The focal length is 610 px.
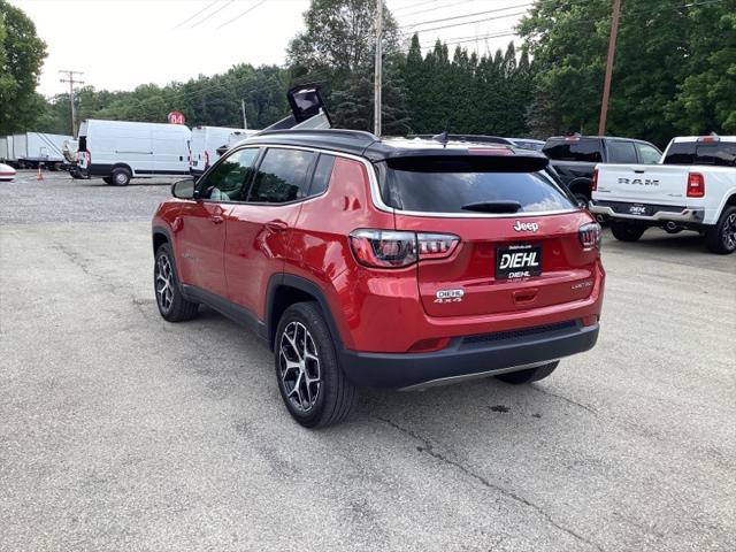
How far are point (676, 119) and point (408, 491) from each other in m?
31.2

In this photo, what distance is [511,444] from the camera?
3537 mm

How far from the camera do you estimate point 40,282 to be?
7715 millimetres

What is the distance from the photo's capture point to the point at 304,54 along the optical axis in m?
57.8

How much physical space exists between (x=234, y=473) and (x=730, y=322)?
558cm

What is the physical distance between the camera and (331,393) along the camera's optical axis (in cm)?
341

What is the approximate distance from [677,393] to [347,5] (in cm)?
5890

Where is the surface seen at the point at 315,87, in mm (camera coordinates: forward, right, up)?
(7250, -622, 2236)

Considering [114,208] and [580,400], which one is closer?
[580,400]

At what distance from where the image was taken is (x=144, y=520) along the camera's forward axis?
2744 millimetres

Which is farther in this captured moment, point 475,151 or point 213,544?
point 475,151

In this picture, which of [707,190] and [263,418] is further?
[707,190]

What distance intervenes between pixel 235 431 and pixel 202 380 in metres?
0.94

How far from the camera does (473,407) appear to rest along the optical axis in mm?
4051

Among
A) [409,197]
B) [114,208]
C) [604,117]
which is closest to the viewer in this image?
[409,197]

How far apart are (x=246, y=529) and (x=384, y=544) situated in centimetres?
61

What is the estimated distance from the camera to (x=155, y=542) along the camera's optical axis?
2592 millimetres

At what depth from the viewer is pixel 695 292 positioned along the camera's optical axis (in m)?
7.89

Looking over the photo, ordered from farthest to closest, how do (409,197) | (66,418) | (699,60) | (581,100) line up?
(581,100) > (699,60) > (66,418) > (409,197)

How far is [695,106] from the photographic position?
86.3 ft

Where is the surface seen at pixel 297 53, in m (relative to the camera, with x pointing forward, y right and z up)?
(58.09, -6.74, 21.21)

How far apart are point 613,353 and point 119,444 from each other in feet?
12.9

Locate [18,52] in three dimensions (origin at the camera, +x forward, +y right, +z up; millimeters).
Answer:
(44719, -25606, 16410)
